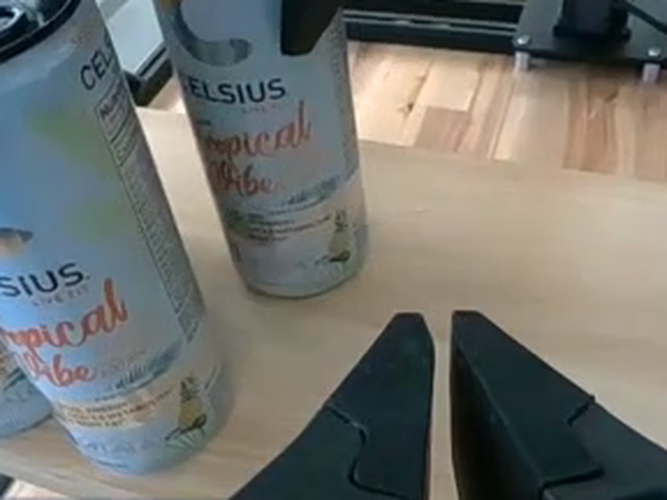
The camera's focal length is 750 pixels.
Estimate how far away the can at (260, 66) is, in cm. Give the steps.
Actual size ≈ 5.2 cm
Endpoints: (181, 84), (346, 47)
Apparent size = √((346 − 181)² + (84 − 47)²) = 169 px
Distance from the camera = focal length × actual size / apparent size = 750 × 5.2 / 169 = 23.1 cm
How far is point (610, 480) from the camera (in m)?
0.060
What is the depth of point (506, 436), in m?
0.071
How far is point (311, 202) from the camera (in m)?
0.262
